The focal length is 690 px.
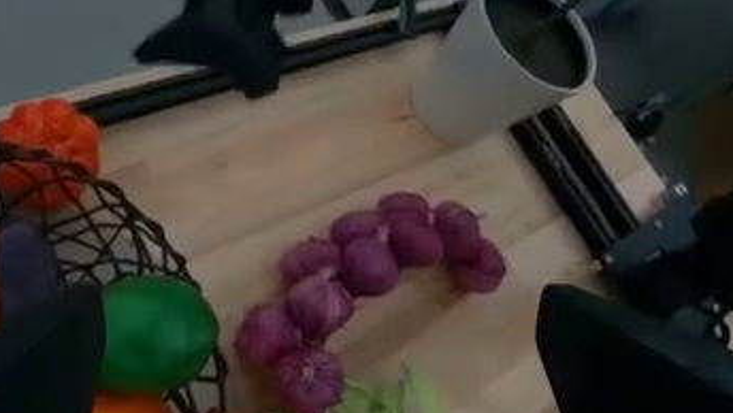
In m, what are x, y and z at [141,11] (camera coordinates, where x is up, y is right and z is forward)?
(0.465, -0.535, 1.579)

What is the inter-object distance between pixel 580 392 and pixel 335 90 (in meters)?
0.611

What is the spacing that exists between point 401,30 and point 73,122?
0.405m

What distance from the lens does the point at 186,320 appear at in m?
0.347

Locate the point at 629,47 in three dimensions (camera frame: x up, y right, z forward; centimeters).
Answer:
(58.3, 95.0, 267.9)

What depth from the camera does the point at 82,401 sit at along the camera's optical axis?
9.2 cm

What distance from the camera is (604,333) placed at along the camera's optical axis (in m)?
0.095

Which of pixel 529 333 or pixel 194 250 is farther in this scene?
pixel 529 333

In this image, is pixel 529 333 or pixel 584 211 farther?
pixel 584 211

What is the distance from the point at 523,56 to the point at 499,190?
152 millimetres

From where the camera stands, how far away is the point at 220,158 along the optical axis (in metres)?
0.584

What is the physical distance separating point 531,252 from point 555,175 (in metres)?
0.108

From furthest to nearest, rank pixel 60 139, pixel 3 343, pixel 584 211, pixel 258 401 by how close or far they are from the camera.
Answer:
pixel 584 211 > pixel 258 401 > pixel 60 139 > pixel 3 343

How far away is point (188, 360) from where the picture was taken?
0.349m

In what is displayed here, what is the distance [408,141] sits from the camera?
28.14 inches

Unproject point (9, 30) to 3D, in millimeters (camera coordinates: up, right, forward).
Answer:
(371, -750, 1355)

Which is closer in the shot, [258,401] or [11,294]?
[11,294]

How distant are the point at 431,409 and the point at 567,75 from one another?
0.337 meters

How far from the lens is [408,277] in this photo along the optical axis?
63.8 cm

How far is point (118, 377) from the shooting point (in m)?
0.342

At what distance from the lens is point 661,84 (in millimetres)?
2673

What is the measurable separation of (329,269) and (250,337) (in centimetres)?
7.9

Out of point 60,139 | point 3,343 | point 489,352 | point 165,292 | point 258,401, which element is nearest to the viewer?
point 3,343
